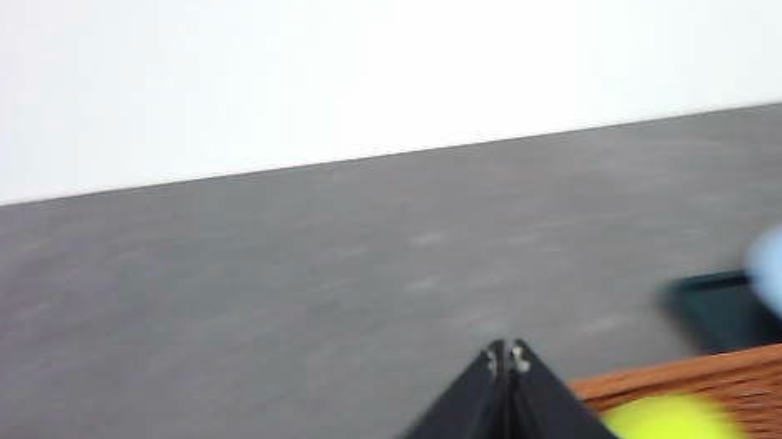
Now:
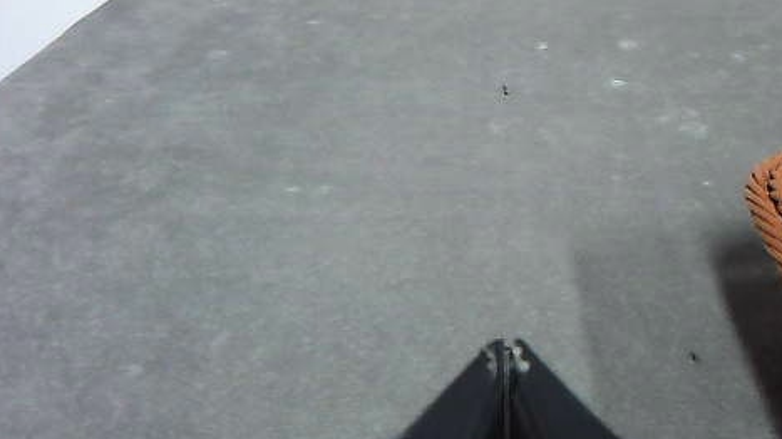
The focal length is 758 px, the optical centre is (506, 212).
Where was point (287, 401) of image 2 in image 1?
out of view
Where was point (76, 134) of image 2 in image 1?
out of view
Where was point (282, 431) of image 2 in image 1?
out of view
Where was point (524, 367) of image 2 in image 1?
on the gripper
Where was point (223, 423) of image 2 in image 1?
out of view
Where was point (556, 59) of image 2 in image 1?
[361, 272]
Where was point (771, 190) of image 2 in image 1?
out of view
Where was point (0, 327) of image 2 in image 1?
out of view
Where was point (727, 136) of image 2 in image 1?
[512, 335]
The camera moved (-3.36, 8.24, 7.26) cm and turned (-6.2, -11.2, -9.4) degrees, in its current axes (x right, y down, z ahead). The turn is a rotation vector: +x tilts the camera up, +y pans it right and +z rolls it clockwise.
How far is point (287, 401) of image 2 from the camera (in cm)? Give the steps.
In image 1: out of view, so can't triangulate
Depth ≈ 27.8 cm
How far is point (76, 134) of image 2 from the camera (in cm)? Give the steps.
In image 1: out of view, so can't triangulate
Depth ≈ 44.8 cm
